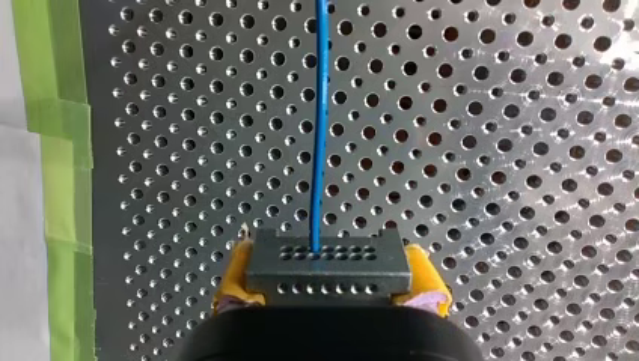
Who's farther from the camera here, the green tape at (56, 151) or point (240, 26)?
the green tape at (56, 151)
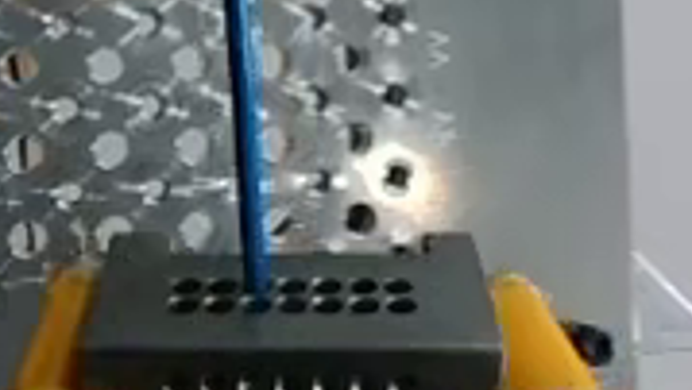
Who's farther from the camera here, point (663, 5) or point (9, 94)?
point (663, 5)
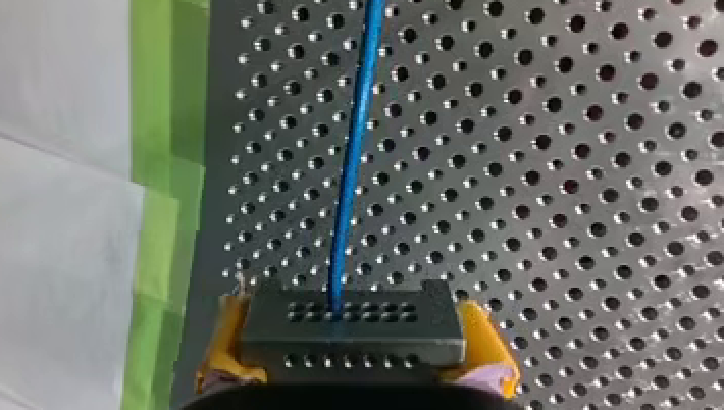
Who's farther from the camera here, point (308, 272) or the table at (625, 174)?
point (308, 272)
